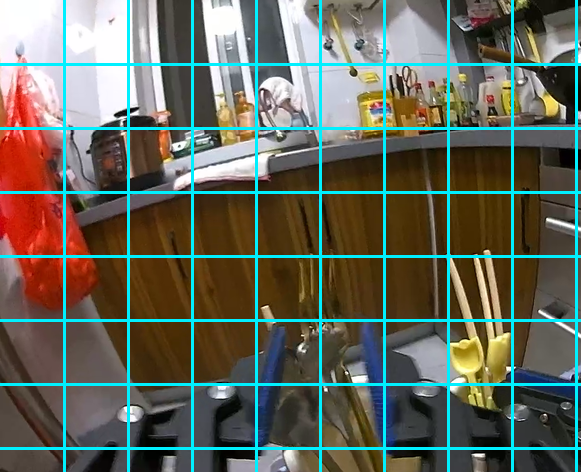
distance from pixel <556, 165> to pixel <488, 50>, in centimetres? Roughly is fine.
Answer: 30 cm
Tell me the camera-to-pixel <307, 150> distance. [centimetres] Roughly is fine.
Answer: 87 cm
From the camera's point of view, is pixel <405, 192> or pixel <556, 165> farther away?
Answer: pixel <405, 192>
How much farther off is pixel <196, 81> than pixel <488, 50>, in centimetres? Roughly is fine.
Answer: 95 cm
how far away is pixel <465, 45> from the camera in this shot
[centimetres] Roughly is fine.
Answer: 107 cm
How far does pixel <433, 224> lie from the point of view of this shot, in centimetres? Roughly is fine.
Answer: 99 cm
